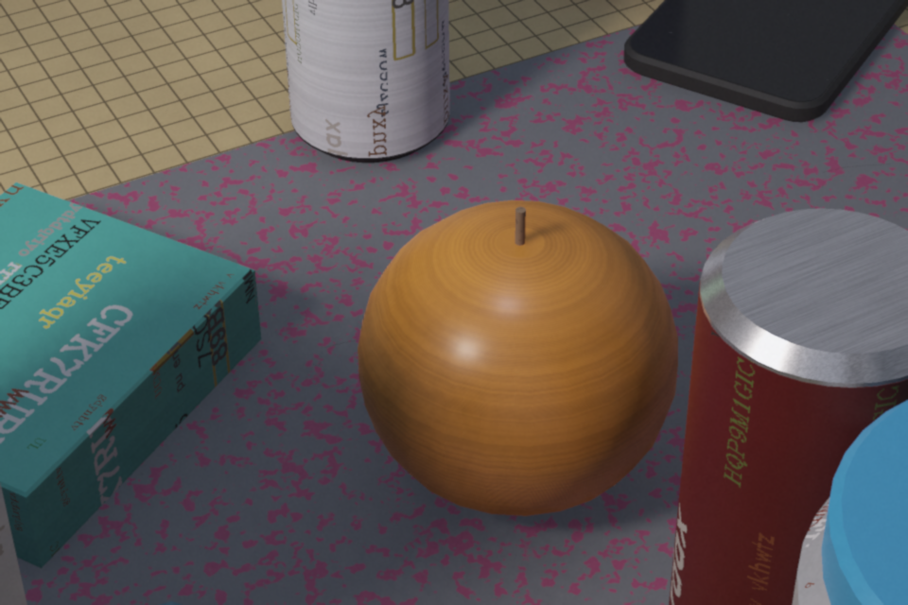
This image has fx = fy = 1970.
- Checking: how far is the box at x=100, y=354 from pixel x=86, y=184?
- 121 millimeters.
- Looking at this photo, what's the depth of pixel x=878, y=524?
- 339 millimeters.
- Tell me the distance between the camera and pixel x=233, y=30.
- 708 millimeters.
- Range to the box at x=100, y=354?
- 532 millimeters.
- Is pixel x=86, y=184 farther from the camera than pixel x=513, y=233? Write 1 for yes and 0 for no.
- 1
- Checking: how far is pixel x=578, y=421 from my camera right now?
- 478 millimeters.
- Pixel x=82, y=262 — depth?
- 562 millimeters.
